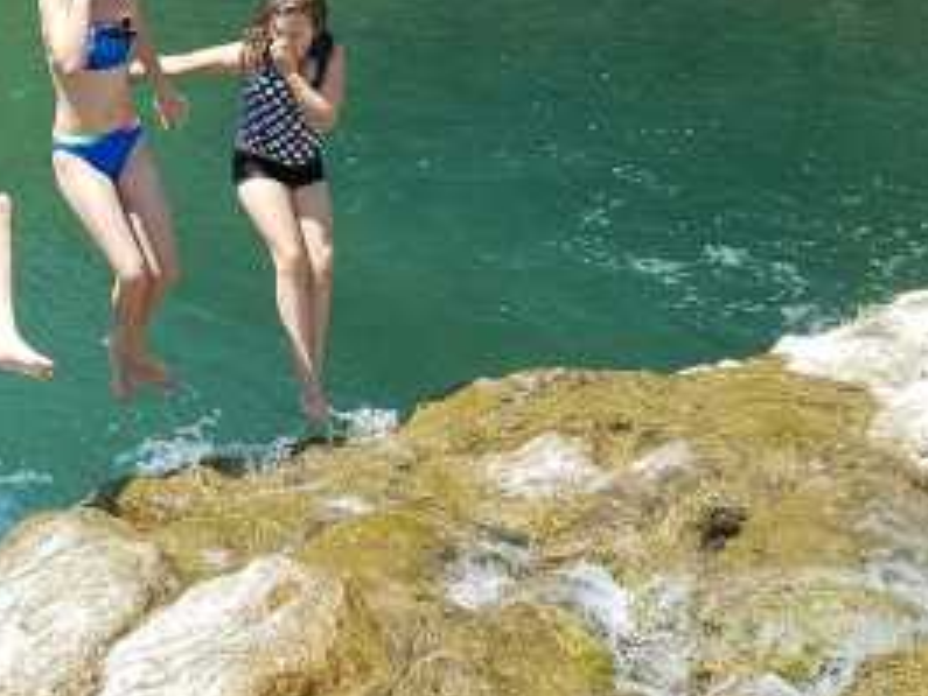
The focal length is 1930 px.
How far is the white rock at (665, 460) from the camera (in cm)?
840.6
